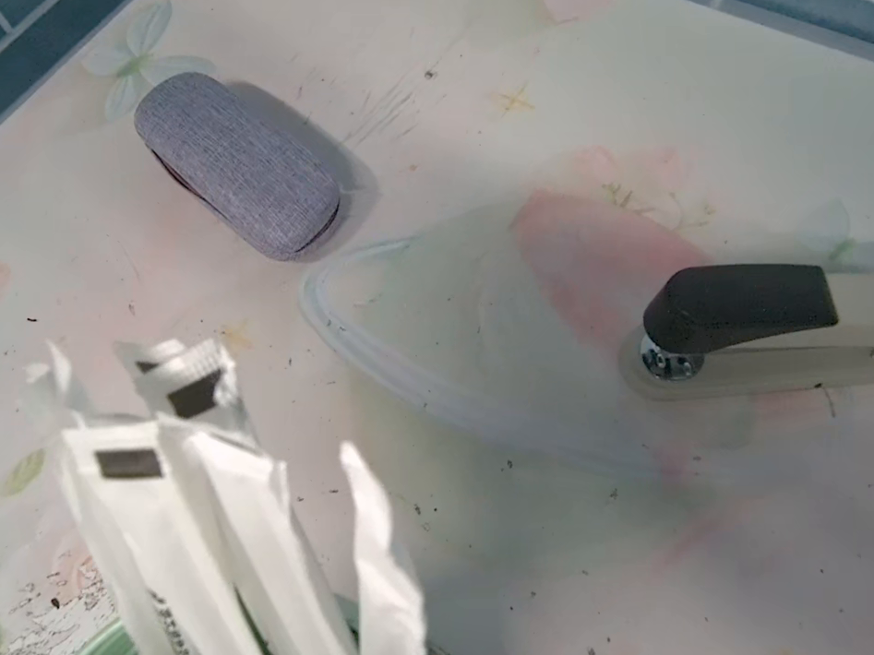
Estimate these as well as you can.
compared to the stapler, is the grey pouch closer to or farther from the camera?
farther
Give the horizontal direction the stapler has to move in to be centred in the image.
left
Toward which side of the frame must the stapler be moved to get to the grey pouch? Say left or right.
left
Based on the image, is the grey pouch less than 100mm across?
Yes.
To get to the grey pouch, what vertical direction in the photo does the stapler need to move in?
up
